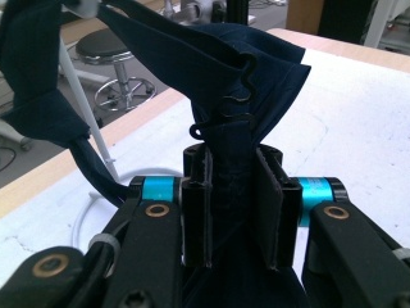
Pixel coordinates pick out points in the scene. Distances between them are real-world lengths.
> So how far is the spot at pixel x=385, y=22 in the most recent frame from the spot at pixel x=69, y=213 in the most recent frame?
approx. 80.6 inches
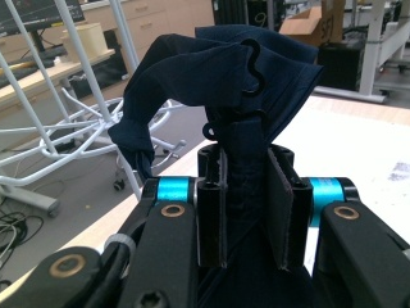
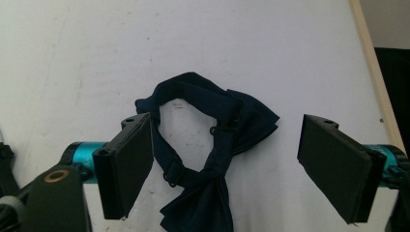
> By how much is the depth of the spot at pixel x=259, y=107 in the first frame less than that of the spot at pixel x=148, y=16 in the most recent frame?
4.8 inches
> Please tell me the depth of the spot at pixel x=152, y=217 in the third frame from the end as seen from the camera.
approx. 2.6 inches
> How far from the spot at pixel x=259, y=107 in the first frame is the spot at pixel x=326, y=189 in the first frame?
approx. 1.5 inches
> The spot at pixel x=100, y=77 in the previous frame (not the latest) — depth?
approx. 103.3 inches
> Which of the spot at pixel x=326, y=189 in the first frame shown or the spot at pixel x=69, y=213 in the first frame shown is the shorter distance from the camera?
the spot at pixel x=326, y=189 in the first frame shown
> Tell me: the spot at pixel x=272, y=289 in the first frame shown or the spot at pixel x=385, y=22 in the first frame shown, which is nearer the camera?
the spot at pixel x=272, y=289 in the first frame shown
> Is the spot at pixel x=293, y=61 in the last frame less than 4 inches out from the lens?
no
